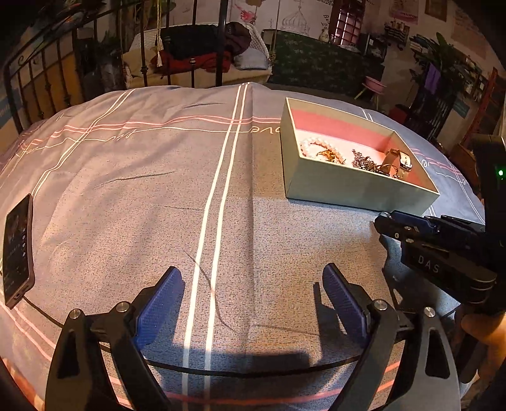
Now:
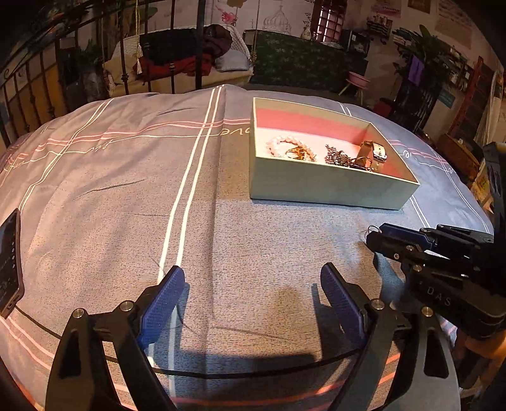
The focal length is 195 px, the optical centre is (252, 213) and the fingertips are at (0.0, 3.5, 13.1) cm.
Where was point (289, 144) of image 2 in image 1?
[319, 146]
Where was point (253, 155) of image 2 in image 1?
[292, 154]
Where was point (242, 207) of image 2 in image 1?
[279, 206]
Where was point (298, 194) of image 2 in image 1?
[331, 196]
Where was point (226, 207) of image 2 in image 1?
[263, 205]
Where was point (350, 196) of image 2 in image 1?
[377, 201]
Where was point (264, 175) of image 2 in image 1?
[300, 175]
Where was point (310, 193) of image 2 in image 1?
[341, 195]
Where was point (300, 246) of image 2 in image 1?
[336, 247]
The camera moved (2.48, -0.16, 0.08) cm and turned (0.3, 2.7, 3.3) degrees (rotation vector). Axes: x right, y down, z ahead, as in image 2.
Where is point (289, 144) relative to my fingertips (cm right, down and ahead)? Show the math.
Match in image 1: (319, 146)
Lens distortion: too large to triangulate
Depth: about 25.3 cm
Right of the camera: about 5.1 cm
Down from the camera: about -9.5 cm
From the fingertips = (right, down, depth) - fingertips = (5.1, -9.5, 25.3) - (0.0, 3.5, 13.1) = (5.1, -13.0, 12.2) cm
Is that point where the fingertips would close? no
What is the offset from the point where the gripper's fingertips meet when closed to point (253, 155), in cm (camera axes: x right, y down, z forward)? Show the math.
Match in image 1: (292, 154)
Lens distortion: too large to triangulate
Depth: about 17.1 cm
Right of the camera: about 0.1 cm
Down from the camera: about -5.3 cm
From the fingertips = (right, down, depth) - fingertips = (0.1, -5.3, 17.1) - (0.0, 3.5, 13.1) = (0.1, -8.8, 4.0) cm
Is that point where the fingertips would close? no
